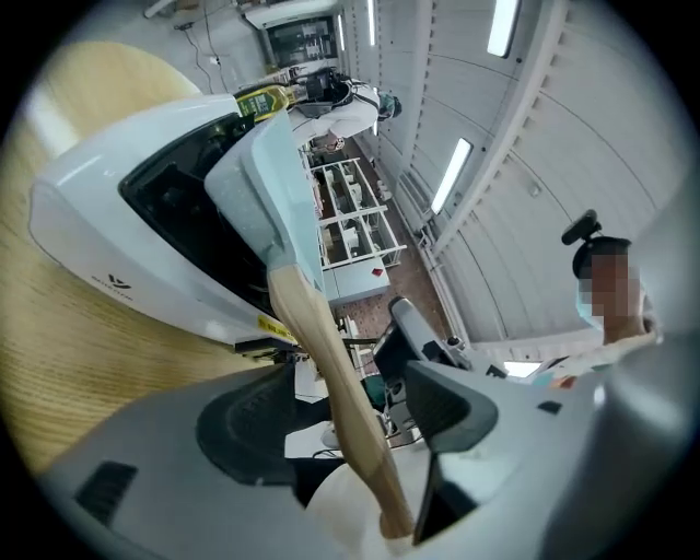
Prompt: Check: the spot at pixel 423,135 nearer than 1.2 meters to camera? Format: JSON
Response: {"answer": false}

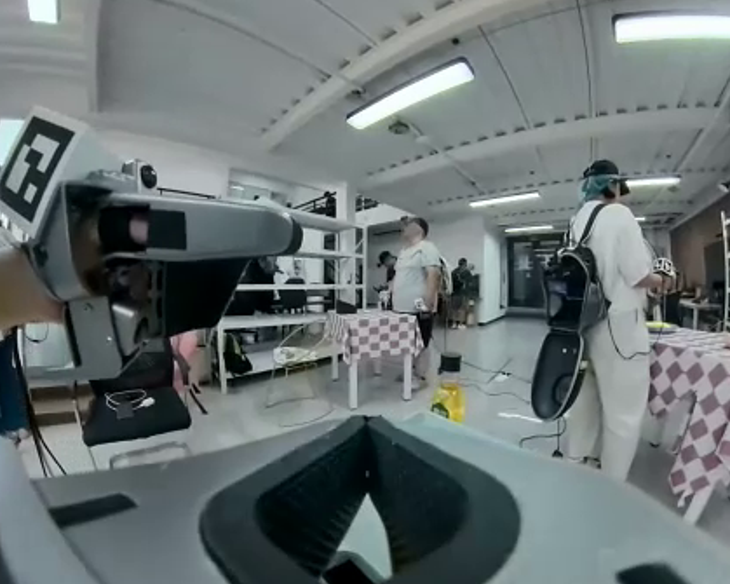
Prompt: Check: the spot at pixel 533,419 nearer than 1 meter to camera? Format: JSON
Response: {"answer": false}

